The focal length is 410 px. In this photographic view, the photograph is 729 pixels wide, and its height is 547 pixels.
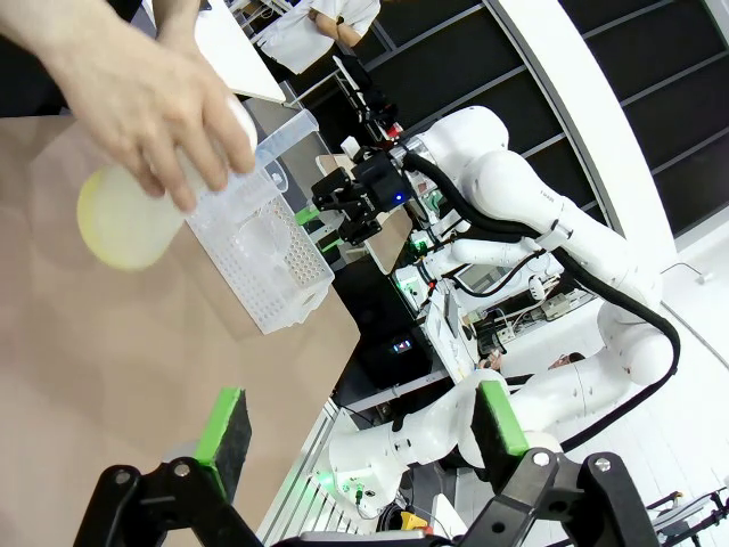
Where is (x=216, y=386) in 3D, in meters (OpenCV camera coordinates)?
(-0.187, 0.136, 0.492)

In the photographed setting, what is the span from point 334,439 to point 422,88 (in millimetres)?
4296

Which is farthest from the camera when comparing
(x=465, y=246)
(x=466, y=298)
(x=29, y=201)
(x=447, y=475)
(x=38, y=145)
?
(x=447, y=475)

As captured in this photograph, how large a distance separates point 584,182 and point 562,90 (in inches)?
43.28

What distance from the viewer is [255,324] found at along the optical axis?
2.057 ft

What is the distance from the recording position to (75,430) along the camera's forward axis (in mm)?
295

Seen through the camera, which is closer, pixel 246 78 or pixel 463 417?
pixel 463 417

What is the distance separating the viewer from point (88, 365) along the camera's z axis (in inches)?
13.42

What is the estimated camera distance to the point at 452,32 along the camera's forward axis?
3.949m

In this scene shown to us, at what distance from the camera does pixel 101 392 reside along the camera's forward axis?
0.342 m

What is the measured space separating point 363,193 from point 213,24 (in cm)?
93.3

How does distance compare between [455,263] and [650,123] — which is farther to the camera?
[650,123]

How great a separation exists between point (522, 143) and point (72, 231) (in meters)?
4.604

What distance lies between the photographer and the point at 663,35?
3.052m

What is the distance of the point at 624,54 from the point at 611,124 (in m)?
0.840

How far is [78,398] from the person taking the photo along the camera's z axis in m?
0.314

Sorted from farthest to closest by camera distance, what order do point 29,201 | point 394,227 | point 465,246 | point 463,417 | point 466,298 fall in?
point 466,298 → point 394,227 → point 465,246 → point 463,417 → point 29,201

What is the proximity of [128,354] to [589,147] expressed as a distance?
179.92 inches

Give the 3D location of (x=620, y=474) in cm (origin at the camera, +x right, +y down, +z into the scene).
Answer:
(7.3, 5.5, 9.1)

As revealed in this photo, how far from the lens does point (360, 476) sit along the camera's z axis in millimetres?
784

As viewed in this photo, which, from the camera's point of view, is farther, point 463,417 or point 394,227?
point 394,227

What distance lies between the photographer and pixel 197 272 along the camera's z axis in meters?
0.564

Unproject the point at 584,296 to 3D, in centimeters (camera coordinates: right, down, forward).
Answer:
(250.3, 18.8, 420.0)
